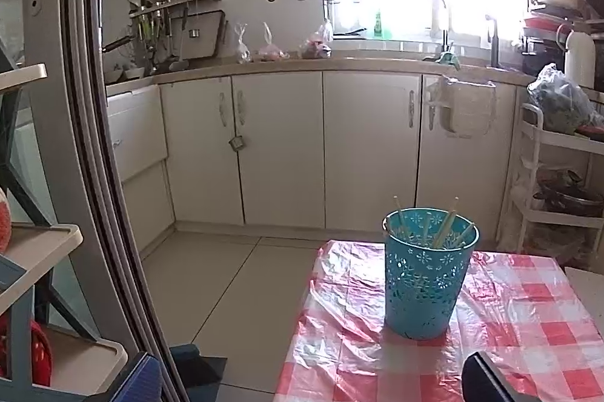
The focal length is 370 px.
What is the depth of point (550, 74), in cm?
93.7
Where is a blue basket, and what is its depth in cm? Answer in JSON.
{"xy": [424, 279], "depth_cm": 46.2}
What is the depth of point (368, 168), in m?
1.443
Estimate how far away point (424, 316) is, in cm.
49.6
